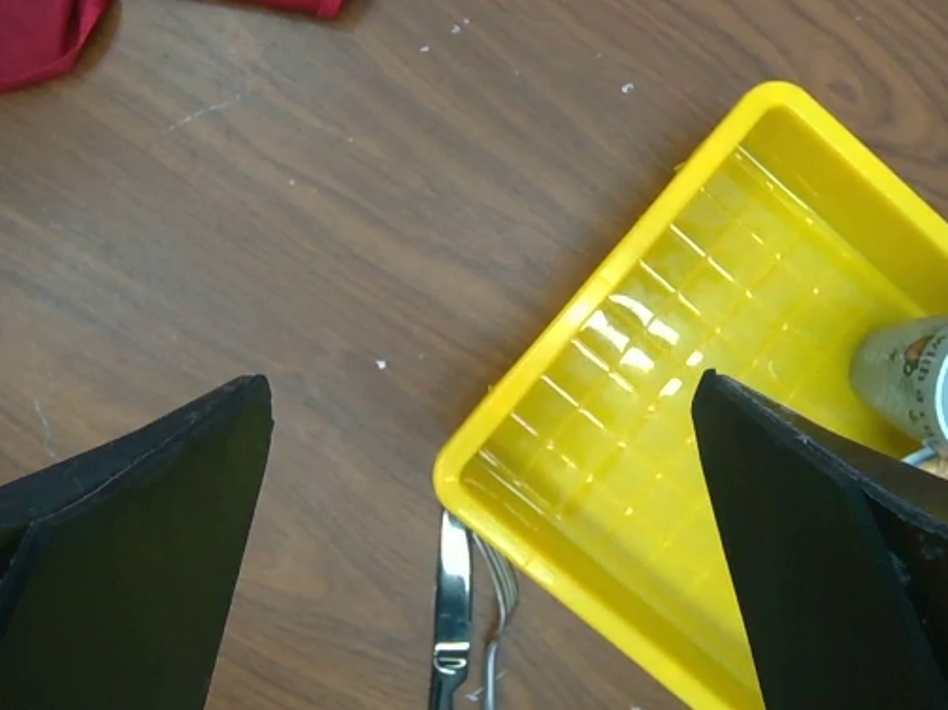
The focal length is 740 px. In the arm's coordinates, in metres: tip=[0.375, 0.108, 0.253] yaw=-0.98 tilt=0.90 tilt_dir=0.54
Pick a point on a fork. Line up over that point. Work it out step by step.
Fork: pixel (504, 580)
Going straight down, the gripper lands at: (459, 342)
Offset right in the picture ≈ 0.025 m
Offset up in the picture ≈ -0.128 m
Picture right, in the arm's axes = (cos(yaw), sin(yaw)) = (cos(-0.98), sin(-0.98)) = (0.557, -0.830)
Picture up, in the arm's axes = (-sin(yaw), cos(yaw)) = (0.830, 0.557)
Move = offset right × picture right + offset up × picture up = 0.025 × (0.557, -0.830) + (-0.128) × (0.830, 0.557) = (-0.092, -0.092) m
New position = tip + move = (0.375, 0.108) + (-0.092, -0.092) = (0.283, 0.016) m
Distance to move = √((-0.092)² + (-0.092)²) = 0.130 m
Already lined up (within 0.02 m)? 0.130 ≥ 0.02, so no
